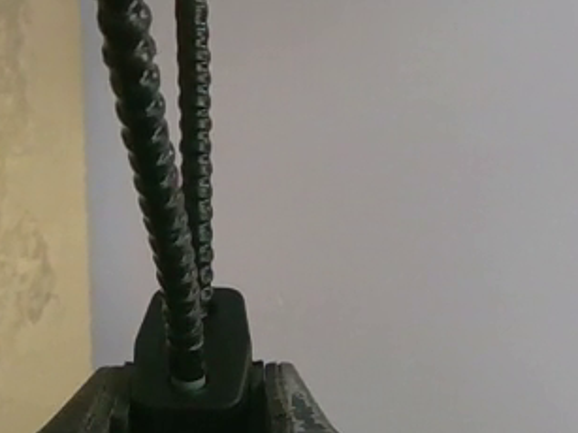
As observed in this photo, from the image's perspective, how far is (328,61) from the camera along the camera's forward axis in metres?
0.73

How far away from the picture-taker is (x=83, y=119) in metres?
0.73

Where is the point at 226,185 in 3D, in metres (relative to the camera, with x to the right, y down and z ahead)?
(-0.059, -0.028, 0.747)

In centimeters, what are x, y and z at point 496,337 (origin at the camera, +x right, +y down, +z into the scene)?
(17.7, 10.5, 70.6)

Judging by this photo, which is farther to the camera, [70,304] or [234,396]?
[70,304]

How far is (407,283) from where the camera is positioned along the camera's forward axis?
2.358ft

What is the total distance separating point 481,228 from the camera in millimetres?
706

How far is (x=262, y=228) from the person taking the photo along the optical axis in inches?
29.21

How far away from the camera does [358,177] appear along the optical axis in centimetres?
72.5

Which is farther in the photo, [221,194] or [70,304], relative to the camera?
[221,194]

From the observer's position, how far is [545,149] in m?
0.69

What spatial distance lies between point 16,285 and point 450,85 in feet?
1.30

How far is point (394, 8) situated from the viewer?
716mm

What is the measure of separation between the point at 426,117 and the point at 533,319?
0.20m

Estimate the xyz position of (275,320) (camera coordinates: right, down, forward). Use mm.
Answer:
(-13, 96, 742)

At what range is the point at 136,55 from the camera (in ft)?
0.28

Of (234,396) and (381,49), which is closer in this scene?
(234,396)

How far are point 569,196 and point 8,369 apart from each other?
0.47m

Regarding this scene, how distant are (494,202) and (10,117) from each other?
403mm

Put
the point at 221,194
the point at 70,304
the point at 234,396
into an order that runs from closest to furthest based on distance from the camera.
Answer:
the point at 234,396 < the point at 70,304 < the point at 221,194

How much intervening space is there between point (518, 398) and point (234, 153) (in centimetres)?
33.0

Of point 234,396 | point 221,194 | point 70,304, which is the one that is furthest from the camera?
point 221,194

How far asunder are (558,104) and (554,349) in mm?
206
